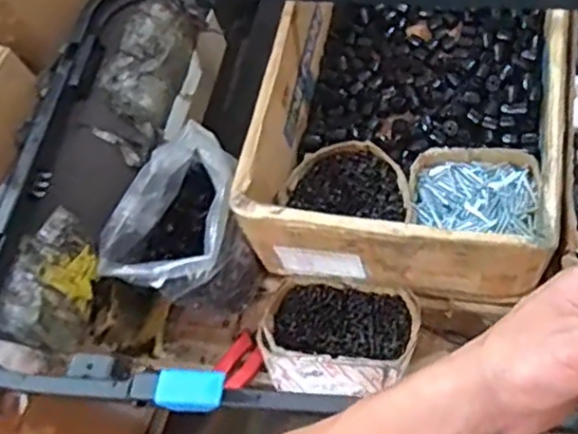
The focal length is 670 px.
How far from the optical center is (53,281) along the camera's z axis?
0.760 metres

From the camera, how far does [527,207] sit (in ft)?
2.530

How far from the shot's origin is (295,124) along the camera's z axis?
35.77 inches

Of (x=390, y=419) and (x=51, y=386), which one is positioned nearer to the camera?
(x=390, y=419)

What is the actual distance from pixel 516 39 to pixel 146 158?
1.723 ft

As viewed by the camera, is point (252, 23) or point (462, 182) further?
point (252, 23)

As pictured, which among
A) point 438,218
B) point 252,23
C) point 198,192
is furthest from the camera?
point 252,23

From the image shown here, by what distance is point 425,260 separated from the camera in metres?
0.735

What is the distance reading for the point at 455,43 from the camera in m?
0.959

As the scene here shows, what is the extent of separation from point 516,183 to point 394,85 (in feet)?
0.836

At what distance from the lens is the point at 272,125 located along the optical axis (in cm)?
80.9

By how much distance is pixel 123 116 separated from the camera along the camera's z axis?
32.68 inches

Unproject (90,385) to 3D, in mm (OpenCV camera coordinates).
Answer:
(-165, 144, 639)

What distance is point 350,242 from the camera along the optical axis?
0.733 meters

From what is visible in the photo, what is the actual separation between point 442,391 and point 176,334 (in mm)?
596

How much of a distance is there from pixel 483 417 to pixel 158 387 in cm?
30.2

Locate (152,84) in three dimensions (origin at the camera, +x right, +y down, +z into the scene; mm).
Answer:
(-159, -161, 853)

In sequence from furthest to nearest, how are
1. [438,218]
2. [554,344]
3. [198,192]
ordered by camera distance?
[198,192]
[438,218]
[554,344]

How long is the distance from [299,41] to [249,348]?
1.294ft

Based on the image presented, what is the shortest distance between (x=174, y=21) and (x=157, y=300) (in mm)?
359

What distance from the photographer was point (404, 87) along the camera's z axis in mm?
953

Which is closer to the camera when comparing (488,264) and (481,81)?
(488,264)

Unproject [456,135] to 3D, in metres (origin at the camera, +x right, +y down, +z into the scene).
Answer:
(0.228, -0.111, 0.888)
